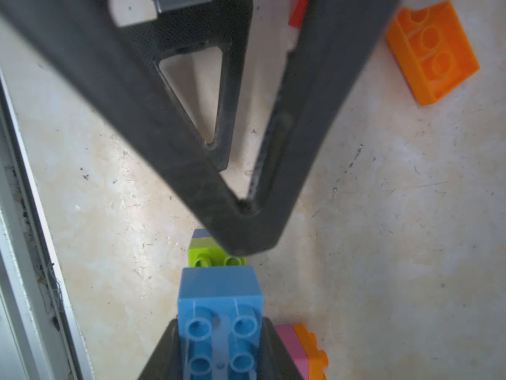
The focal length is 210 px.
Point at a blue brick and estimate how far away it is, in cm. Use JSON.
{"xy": [220, 300], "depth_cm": 7.6}
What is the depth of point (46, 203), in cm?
14.8
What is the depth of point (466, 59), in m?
0.13
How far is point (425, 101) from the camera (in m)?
0.14
